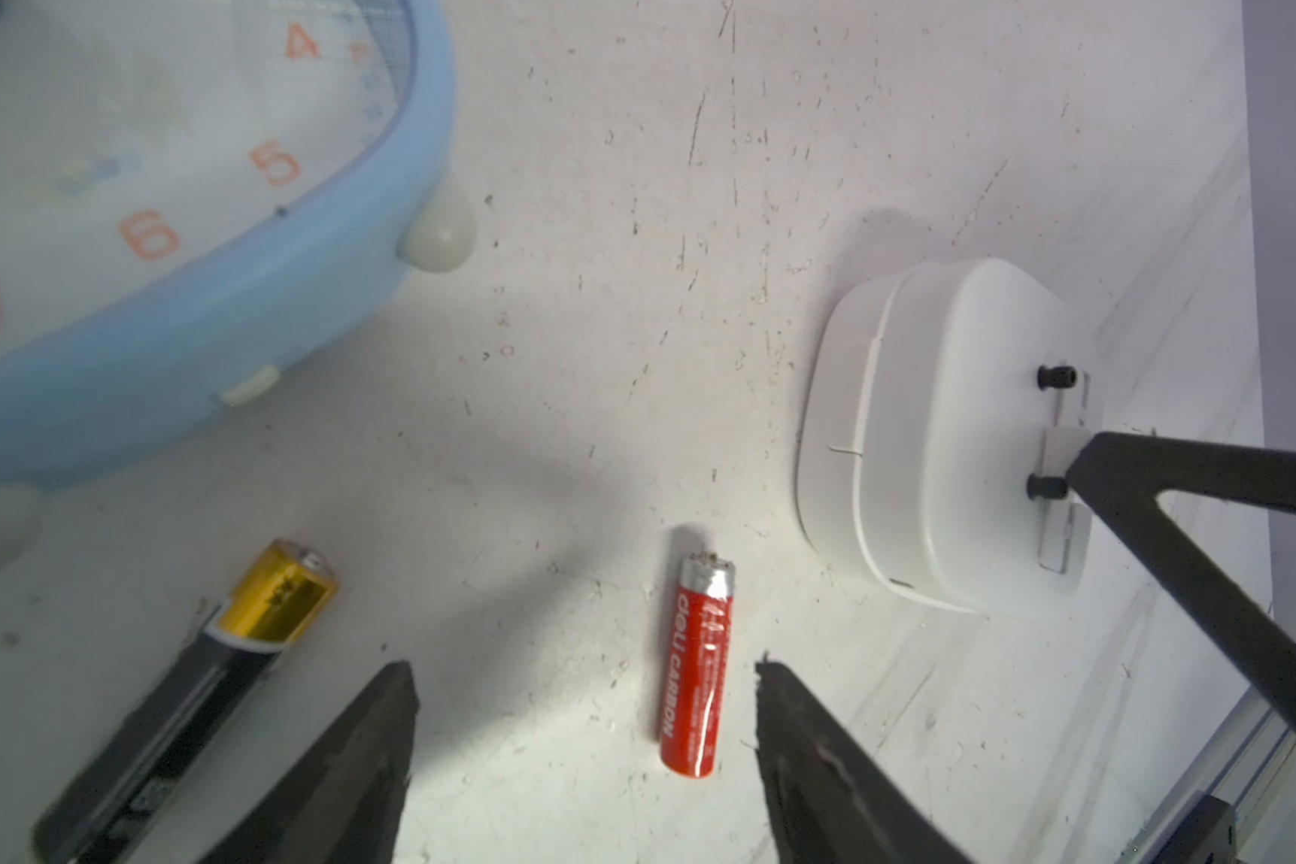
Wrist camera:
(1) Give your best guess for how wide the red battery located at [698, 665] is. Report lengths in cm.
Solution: ~1.5 centimetres
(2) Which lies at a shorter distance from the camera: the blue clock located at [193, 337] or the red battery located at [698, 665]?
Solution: the blue clock
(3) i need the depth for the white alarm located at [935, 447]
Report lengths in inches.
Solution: ~4.8 inches
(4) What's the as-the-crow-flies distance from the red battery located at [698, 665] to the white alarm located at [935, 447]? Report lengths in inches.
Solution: ~3.0 inches
